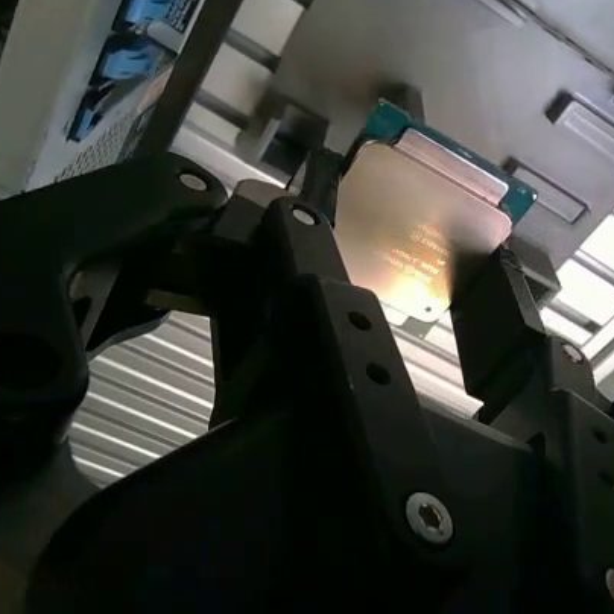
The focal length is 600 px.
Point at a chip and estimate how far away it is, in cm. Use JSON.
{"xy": [421, 227], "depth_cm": 14.0}
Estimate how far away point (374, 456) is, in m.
0.065
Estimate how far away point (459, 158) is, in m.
0.135
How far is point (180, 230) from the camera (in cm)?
9.8
